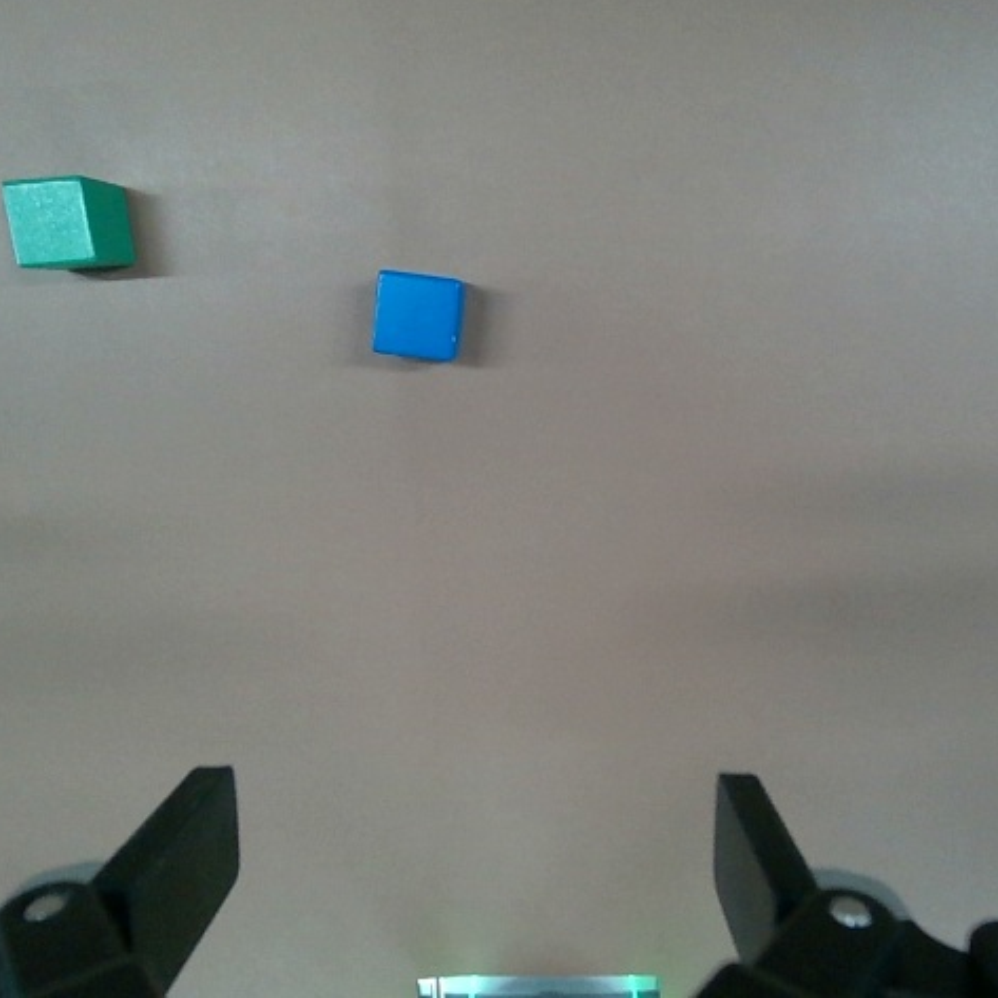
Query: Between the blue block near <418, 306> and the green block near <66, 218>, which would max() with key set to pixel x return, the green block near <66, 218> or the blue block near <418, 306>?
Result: The blue block.
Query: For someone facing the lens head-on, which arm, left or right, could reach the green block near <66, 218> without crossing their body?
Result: Right.
